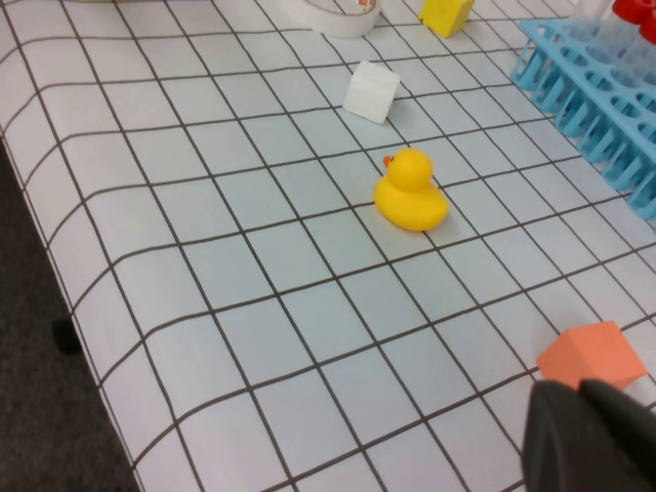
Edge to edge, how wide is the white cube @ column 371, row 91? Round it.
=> 3cm.
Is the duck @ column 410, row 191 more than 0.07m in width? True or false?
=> False.
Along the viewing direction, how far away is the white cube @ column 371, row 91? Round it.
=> 46cm.
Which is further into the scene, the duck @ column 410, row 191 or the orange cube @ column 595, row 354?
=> The duck.
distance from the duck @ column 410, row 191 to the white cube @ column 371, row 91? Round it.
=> 10cm.
